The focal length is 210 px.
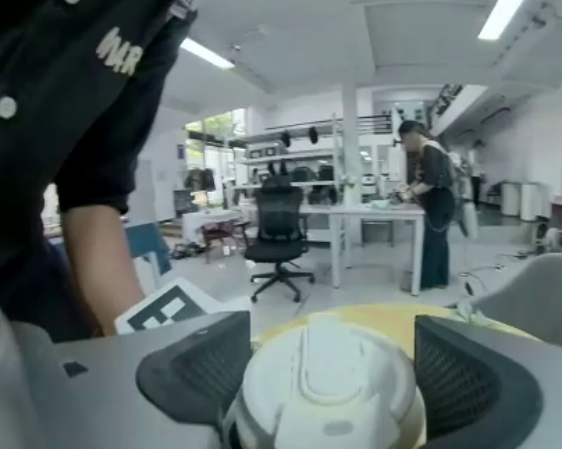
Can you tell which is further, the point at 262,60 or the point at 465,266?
the point at 262,60

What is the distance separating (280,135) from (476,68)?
350.4cm

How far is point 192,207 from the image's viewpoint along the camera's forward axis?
6.01m

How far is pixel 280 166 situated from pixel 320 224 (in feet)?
4.32

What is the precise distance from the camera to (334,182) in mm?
2907

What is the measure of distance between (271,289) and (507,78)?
15.658 ft

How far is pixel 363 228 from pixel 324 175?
114.0cm

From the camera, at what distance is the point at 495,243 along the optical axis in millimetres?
2181

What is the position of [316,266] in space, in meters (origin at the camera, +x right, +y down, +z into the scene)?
(0.452, 0.552, 2.706)

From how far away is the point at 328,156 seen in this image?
123.58 inches

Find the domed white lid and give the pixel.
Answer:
(328, 395)

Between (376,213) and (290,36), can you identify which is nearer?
(376,213)

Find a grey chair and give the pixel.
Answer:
[558,298]

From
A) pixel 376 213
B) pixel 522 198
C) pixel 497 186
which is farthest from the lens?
pixel 497 186

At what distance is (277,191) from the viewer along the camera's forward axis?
2.38 metres

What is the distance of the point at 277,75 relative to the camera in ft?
10.65

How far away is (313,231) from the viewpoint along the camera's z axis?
3.80 metres

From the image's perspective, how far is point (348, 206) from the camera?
1949mm

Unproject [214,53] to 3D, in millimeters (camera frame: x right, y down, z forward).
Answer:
(-884, -1977, 2080)
